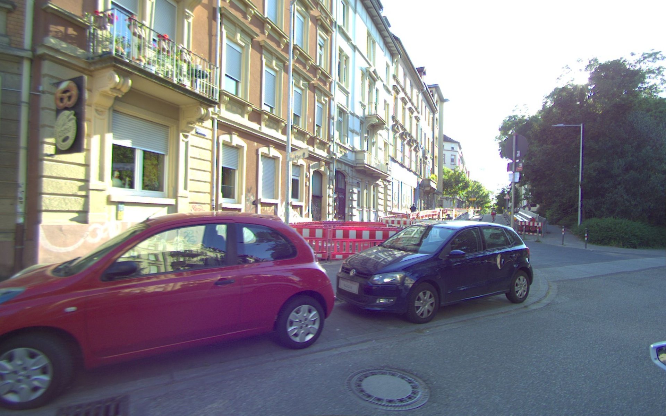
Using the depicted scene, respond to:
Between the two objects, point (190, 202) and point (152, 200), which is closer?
point (152, 200)

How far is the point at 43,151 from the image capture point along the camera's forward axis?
675cm

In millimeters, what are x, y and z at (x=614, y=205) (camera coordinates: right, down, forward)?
(17646, -302, 21624)

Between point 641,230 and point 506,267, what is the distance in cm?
2014

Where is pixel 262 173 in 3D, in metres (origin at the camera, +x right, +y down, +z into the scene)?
(-2.96, -1.43, 13.80)

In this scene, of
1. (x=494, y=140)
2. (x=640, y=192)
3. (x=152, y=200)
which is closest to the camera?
(x=152, y=200)

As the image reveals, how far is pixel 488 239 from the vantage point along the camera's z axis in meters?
7.07

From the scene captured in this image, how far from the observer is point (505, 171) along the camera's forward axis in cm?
846

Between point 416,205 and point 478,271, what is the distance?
120ft

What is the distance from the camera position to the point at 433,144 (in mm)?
53404

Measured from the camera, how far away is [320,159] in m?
17.9

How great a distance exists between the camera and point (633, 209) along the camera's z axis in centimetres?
2099

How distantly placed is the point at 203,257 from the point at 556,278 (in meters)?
8.47

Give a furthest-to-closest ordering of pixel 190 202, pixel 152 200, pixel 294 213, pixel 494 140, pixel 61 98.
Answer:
pixel 494 140
pixel 294 213
pixel 190 202
pixel 152 200
pixel 61 98

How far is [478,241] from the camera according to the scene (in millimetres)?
5964

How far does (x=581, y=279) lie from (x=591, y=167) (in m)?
19.0

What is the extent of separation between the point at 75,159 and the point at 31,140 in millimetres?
759

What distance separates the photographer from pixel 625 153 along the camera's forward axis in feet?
71.0

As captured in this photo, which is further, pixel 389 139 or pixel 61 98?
pixel 389 139

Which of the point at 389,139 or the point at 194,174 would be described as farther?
the point at 389,139

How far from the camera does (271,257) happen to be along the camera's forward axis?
153 inches

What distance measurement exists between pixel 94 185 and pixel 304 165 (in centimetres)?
991

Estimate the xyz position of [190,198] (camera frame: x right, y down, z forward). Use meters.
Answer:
(-4.27, -0.35, 10.08)
